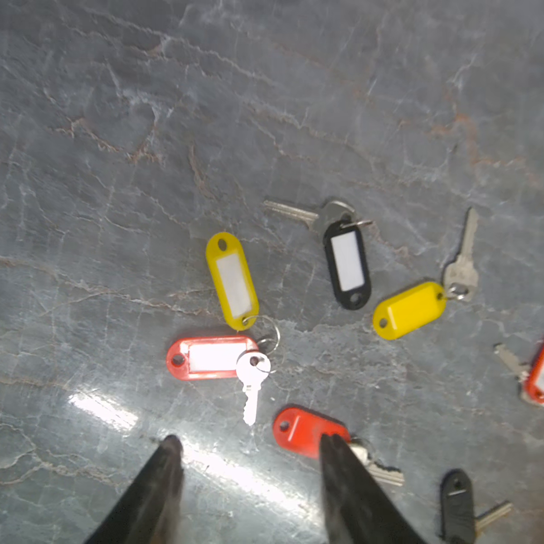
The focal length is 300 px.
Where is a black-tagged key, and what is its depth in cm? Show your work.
Position in the image: (342, 239)
Edge pixels: (339, 220), (356, 309)
Size in pixels = √((356 − 339)² + (309 − 220)²) = 91 px
True size ≈ 4.9 cm
Depth = focal length × true size ÷ size in pixels = 300 × 4.9 ÷ 91 = 16.2 cm
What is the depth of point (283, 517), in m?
0.175
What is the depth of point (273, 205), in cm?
16.5
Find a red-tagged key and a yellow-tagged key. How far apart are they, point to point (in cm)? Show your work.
Red-tagged key: at (203, 357), depth ≈ 16.1 cm
Yellow-tagged key: at (415, 307), depth ≈ 18.0 cm
Offset in the image plane ≈ 12.4 cm
Depth offset = 18.0 − 16.1 = 1.9 cm
Distance = √(offset in the image plane² + depth offset²) = √(12.4² + 1.9²) = 12.5 cm
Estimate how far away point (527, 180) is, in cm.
19.3
